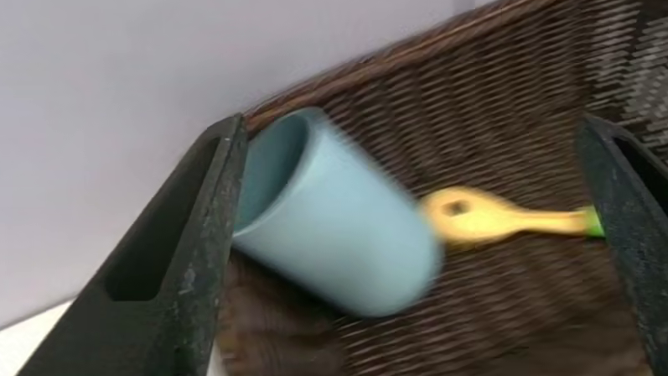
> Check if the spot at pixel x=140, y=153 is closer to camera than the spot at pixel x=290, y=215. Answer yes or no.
no
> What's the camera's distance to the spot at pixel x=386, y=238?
269 millimetres
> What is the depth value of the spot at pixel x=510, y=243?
324 millimetres
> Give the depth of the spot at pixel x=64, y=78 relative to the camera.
246 millimetres
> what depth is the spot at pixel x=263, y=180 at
287 millimetres
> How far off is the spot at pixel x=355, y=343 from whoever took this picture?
317 millimetres
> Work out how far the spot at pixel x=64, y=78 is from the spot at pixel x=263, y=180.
104 millimetres
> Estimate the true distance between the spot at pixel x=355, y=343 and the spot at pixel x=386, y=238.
81 millimetres
